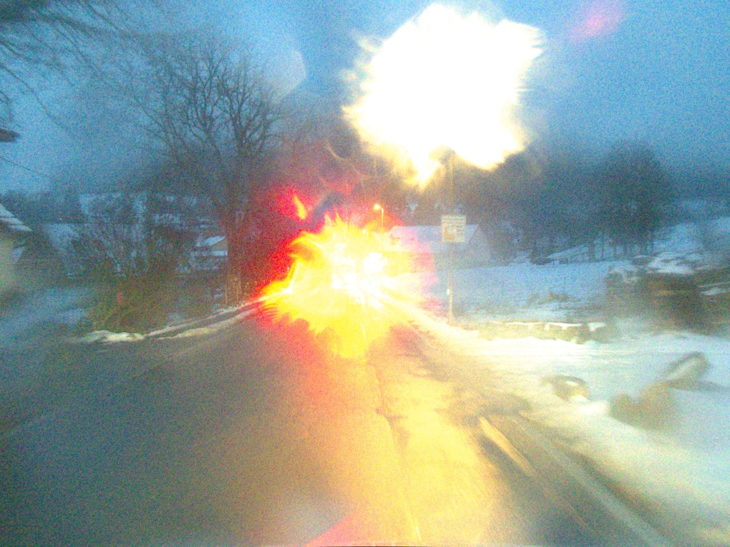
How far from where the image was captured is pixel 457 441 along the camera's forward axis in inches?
270

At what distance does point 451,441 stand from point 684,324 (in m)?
14.8

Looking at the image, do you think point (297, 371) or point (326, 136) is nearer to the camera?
point (297, 371)

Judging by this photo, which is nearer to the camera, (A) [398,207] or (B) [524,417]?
(B) [524,417]

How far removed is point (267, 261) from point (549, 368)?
162ft

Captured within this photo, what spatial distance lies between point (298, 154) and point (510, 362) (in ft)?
109

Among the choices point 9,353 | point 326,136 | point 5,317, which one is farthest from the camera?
point 326,136

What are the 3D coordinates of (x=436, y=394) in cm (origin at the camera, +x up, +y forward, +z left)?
(-143, 911, -89)

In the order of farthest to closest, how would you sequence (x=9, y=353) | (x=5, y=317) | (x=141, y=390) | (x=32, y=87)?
(x=5, y=317), (x=9, y=353), (x=32, y=87), (x=141, y=390)

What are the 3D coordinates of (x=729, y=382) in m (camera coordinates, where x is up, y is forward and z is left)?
(-1.37, 9.63, -4.78)

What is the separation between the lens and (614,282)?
81.2 ft

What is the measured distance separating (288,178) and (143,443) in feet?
134

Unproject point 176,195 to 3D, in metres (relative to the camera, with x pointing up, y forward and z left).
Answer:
(4.46, 44.14, 11.27)

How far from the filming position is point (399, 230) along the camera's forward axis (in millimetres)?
72343

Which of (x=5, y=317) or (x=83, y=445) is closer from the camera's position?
(x=83, y=445)

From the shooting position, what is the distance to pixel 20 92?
1194 cm

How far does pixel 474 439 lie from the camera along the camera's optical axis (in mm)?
6915

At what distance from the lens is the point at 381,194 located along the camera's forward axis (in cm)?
7204

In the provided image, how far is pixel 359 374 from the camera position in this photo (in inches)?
431

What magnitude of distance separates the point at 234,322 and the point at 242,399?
16140 millimetres

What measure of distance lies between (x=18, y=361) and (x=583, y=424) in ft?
41.6

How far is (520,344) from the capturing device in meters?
14.4

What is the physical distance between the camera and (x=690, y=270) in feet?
63.3
